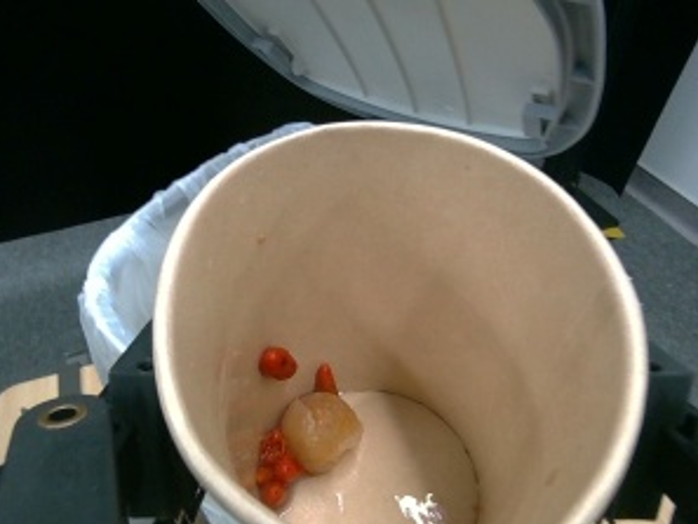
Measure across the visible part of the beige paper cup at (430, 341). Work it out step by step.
Real size: about 6.6 cm
Edge pixels: (153, 341), (645, 341)
Apparent size = 645 - 153 = 492 px
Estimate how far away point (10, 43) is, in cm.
101.3
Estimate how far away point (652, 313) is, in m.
1.309
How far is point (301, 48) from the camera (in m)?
0.280
